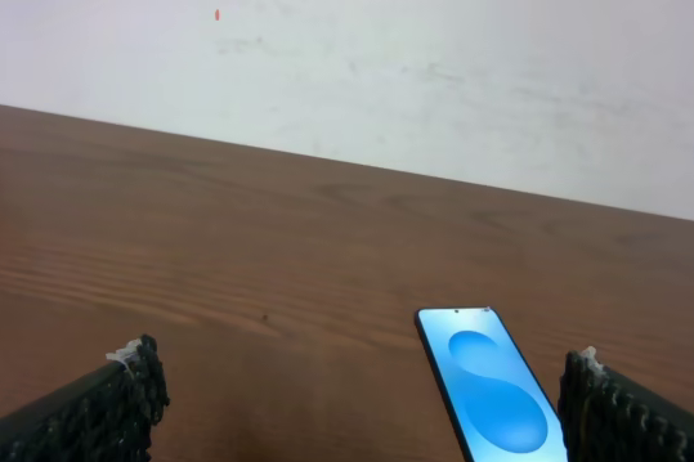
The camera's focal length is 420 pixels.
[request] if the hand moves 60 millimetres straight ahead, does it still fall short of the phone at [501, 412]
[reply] yes
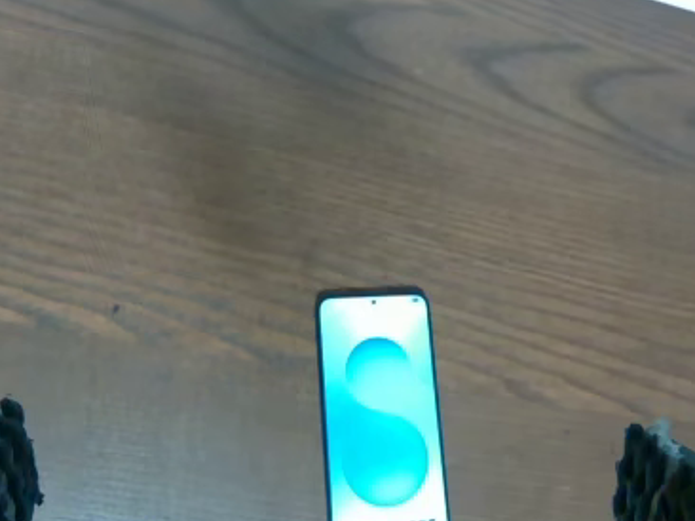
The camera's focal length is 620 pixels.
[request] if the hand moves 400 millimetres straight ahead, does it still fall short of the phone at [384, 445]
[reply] no
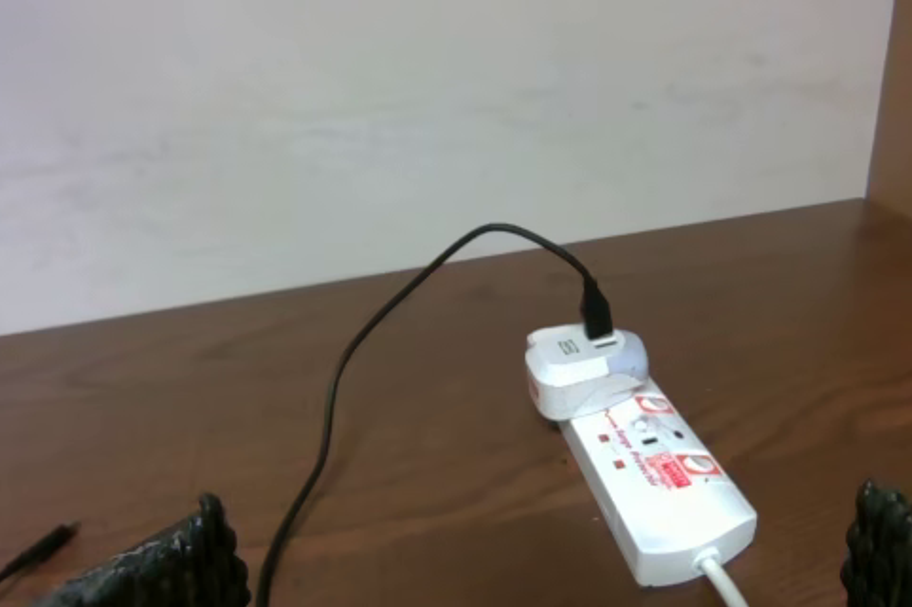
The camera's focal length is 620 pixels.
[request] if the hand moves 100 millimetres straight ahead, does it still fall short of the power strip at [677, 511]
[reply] yes
